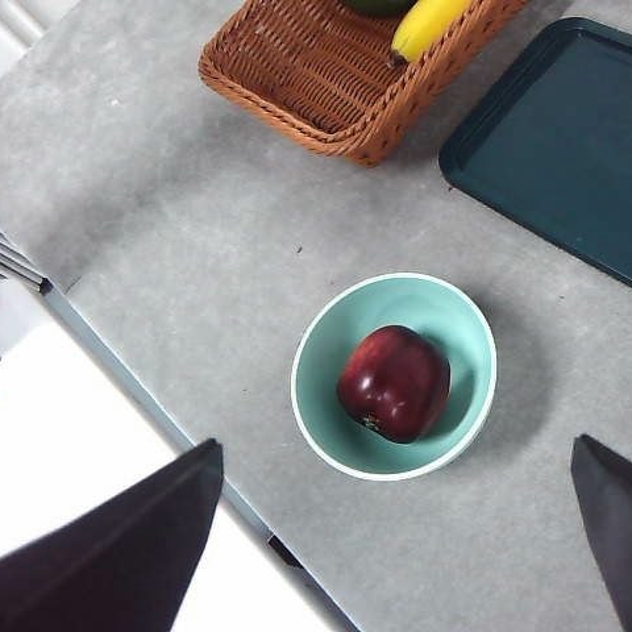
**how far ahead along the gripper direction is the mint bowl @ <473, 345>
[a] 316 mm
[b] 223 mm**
[b]

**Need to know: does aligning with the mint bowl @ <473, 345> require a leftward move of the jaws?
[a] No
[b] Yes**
[a]

